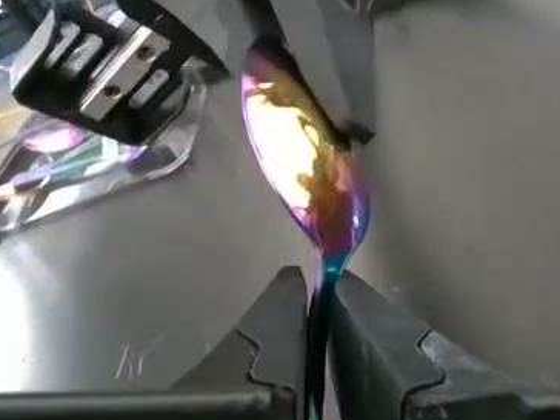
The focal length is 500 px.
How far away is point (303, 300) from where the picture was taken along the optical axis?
8.8 cm

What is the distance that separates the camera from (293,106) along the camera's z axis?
108 millimetres

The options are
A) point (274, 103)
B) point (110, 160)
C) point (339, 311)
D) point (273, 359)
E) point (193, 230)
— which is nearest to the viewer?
point (273, 359)

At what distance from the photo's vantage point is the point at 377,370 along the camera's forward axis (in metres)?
0.067

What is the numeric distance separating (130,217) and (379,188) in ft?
0.662

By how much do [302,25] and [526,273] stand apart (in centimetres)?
15.9

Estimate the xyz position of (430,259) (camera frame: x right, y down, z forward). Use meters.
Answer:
(0.073, 0.024, 0.245)

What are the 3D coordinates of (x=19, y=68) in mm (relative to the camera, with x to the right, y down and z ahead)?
(-98, -53, 183)

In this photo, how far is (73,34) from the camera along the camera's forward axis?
0.572ft

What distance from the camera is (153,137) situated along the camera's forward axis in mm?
207

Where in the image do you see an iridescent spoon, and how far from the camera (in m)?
(310, 176), 0.101 m

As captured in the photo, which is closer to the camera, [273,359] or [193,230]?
[273,359]

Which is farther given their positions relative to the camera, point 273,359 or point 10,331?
point 10,331

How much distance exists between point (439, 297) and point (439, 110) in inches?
5.77

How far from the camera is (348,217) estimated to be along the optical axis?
100 millimetres

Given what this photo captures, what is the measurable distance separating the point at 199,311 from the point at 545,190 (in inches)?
7.61

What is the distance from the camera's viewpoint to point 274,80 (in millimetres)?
110

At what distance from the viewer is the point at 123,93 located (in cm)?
18.8
